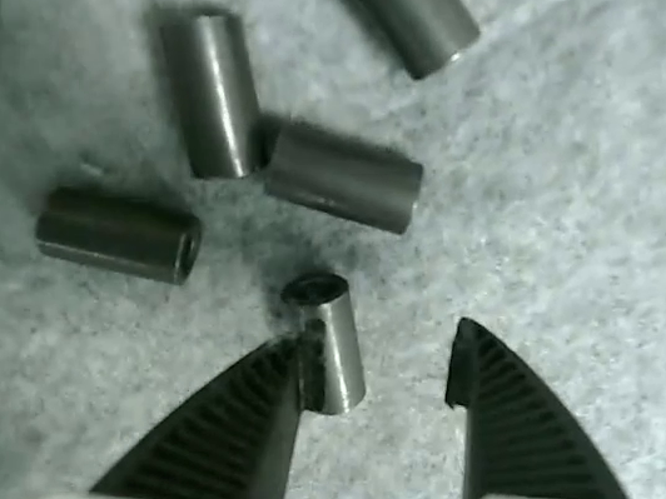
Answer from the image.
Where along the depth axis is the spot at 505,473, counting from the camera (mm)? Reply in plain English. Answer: 83 millimeters, roughly.
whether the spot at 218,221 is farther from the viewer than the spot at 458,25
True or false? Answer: true
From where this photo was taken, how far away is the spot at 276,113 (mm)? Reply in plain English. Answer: Around 134 millimeters.
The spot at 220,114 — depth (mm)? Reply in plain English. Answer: I'd say 120 millimeters.
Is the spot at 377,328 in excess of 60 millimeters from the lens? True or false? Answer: true
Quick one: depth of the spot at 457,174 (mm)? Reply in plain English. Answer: Somewhere near 135 millimeters.
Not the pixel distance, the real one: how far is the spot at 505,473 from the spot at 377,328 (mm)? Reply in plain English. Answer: Roughly 74 millimeters in a straight line.
